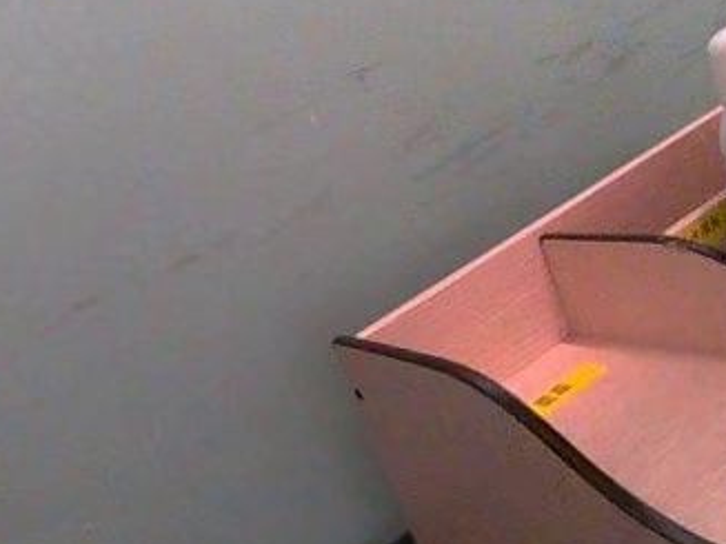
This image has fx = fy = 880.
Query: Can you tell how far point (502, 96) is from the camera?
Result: 49.6 centimetres.
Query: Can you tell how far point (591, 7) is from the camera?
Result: 51.5 centimetres.
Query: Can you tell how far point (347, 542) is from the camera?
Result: 49.5 centimetres.
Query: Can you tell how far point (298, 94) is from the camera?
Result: 43.7 centimetres.
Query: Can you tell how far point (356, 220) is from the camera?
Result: 46.5 centimetres.
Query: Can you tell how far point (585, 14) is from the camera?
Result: 51.4 centimetres.
